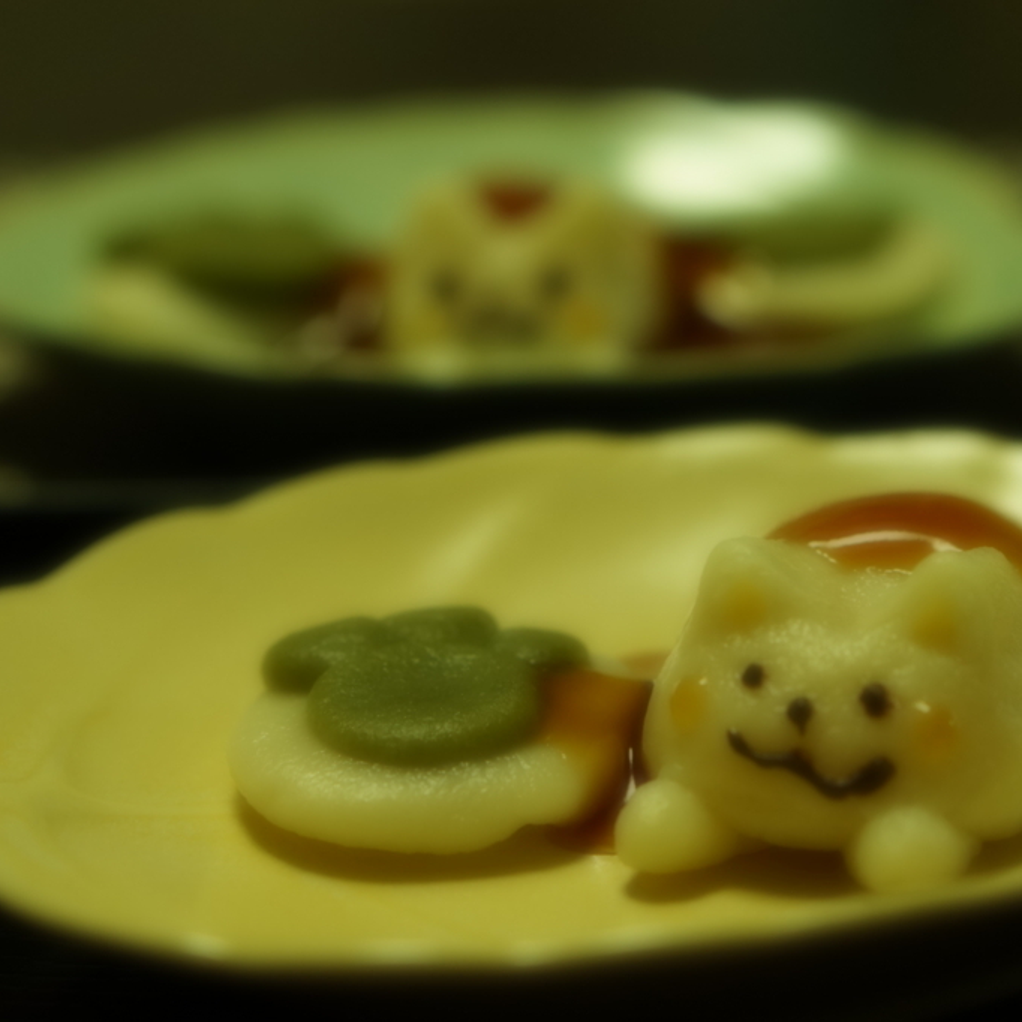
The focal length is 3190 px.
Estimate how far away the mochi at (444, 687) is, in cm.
44.7
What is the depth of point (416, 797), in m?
0.436
